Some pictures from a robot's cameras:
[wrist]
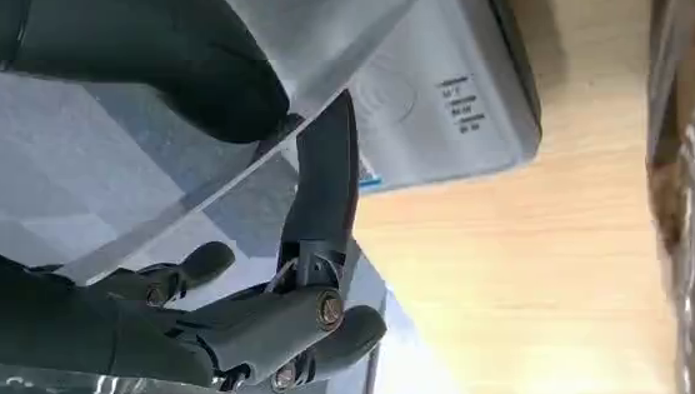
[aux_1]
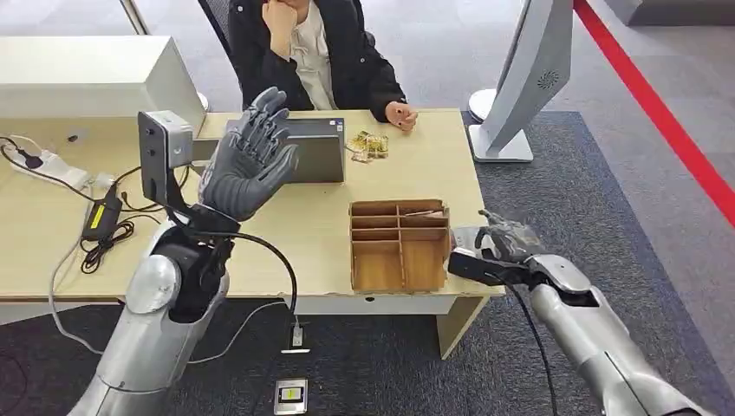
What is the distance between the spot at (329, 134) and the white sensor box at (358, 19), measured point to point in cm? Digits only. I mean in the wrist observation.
3.2
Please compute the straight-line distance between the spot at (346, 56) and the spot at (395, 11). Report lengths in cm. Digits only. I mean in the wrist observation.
1.8
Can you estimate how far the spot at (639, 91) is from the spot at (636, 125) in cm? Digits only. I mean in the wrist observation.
1.7
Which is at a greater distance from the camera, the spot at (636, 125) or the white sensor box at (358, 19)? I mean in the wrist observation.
spot at (636, 125)
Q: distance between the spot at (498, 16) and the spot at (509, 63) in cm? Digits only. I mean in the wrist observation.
1.4
